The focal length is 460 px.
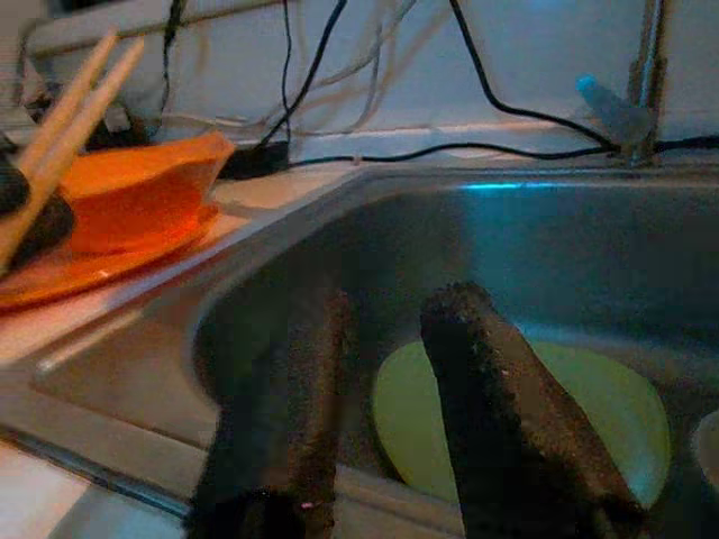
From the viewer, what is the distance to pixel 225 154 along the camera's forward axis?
33.2cm

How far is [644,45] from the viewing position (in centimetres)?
37.2

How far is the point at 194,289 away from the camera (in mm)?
269

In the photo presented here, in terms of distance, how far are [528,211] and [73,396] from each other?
37.5 cm

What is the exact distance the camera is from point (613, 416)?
343 millimetres

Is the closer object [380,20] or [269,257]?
[269,257]

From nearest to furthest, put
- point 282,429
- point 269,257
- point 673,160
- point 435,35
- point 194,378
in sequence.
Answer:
point 282,429, point 194,378, point 269,257, point 673,160, point 435,35

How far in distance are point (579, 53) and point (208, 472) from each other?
19.29 inches

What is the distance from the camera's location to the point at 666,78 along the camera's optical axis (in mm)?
413

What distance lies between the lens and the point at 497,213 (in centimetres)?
42.8

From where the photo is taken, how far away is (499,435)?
2.50 inches

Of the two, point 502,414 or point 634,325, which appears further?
point 634,325

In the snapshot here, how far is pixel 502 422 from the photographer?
6.3 cm

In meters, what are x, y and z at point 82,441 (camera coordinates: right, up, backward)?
(-0.094, -0.062, -0.150)

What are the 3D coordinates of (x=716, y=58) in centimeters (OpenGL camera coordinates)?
(31.2, 17.5, -39.4)

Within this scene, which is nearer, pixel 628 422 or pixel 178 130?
pixel 628 422

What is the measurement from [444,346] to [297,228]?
11.26 inches

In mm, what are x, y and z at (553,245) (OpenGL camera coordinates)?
(180, 13, -417)

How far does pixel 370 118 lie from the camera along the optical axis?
0.55 m

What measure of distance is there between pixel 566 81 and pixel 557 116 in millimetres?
34

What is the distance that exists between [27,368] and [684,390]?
45.6cm

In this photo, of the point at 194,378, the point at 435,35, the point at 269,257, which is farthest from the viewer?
the point at 435,35

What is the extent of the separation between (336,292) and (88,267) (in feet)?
0.92
